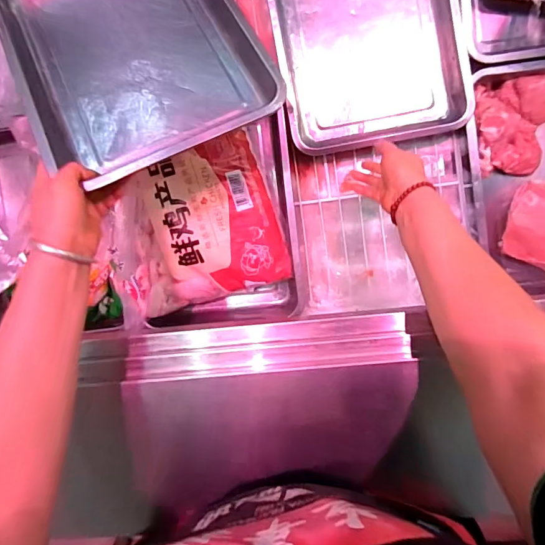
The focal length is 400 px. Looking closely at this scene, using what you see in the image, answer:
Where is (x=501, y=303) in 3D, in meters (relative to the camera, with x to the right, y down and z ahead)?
(0.196, 0.021, 0.352)

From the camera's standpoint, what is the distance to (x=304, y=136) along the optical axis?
637 mm

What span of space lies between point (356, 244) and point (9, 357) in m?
0.528

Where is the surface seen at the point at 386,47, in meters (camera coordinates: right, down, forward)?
(0.195, -0.386, 0.618)

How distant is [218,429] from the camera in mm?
486

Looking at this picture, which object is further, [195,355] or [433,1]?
[433,1]

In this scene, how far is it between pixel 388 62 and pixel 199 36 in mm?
327

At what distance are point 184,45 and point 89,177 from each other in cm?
24.5

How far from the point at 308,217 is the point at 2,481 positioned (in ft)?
1.711

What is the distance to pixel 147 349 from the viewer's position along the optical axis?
495 mm

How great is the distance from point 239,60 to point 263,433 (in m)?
0.466

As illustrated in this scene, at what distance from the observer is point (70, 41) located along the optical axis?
49.8 cm

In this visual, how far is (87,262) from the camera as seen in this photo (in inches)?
16.11

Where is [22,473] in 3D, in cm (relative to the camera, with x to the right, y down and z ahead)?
(-19.5, 15.0, 34.0)

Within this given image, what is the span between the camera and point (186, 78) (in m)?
0.504

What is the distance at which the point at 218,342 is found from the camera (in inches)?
19.20

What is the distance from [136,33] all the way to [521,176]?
25.67 inches

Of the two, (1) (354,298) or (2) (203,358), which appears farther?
(1) (354,298)

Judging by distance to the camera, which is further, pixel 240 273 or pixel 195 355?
pixel 240 273

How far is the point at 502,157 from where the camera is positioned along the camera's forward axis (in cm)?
62.6

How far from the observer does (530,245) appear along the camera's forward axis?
2.132ft
